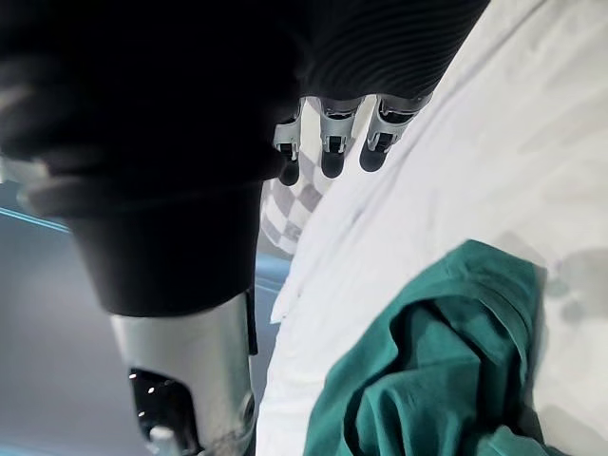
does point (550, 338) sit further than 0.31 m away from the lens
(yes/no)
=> No.
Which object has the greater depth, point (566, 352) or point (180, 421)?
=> Point (566, 352).
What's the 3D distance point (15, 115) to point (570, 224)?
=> 0.244 m.
